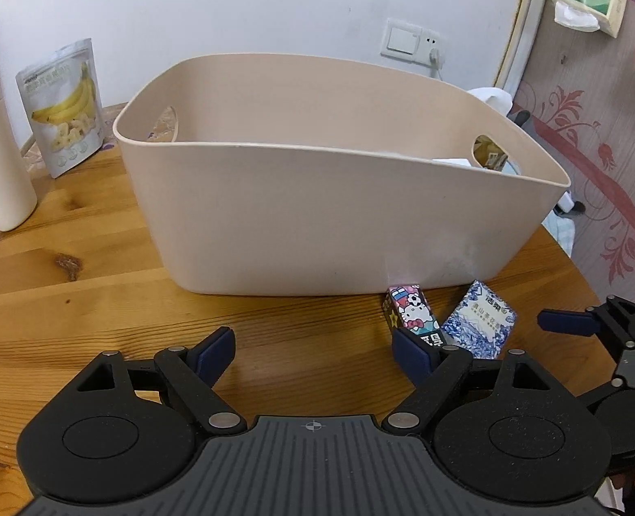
pixel (75, 245) z-depth (m): 0.204
pixel (456, 273) z-depth (m): 0.203
pixel (478, 271) z-depth (m): 0.209
pixel (328, 347) z-depth (m): 0.186
